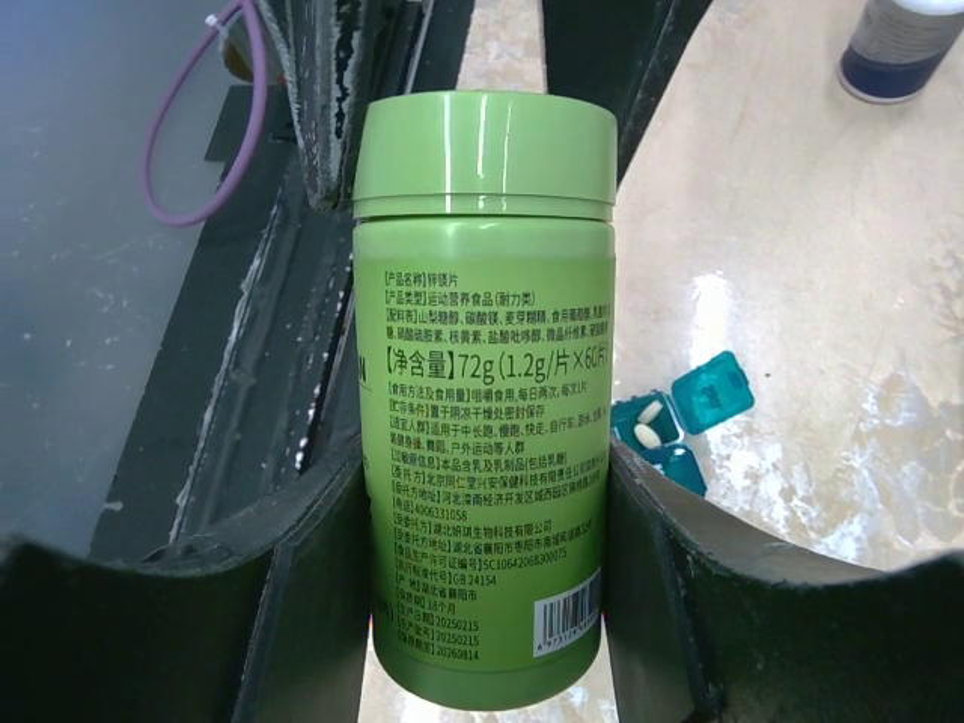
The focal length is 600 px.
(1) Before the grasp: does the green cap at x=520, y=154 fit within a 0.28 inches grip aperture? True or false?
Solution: false
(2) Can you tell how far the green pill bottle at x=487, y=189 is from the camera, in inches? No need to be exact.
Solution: about 3 inches
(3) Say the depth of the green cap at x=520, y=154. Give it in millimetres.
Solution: about 87 millimetres
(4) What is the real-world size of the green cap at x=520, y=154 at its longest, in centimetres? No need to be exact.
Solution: about 4 centimetres
